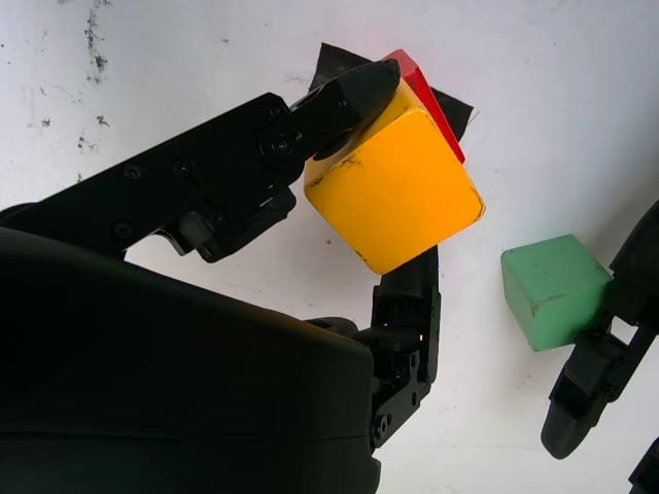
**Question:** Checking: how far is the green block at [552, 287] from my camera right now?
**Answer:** 0.233 m.

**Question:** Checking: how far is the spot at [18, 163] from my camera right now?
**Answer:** 0.231 m.

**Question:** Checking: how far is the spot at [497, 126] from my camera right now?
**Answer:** 0.221 m.

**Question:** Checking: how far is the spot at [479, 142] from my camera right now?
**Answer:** 0.227 m.

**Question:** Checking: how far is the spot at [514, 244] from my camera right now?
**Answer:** 0.267 m.

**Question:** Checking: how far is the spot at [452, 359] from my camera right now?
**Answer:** 0.333 m.

